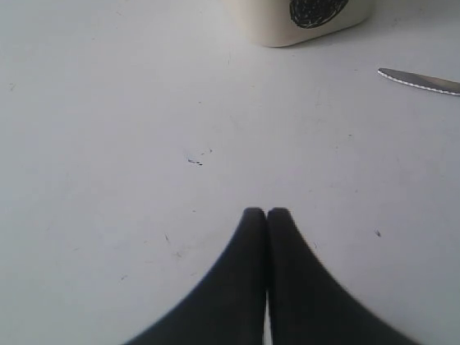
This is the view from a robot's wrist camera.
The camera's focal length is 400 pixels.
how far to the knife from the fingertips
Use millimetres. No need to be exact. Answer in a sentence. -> It's 287 mm.
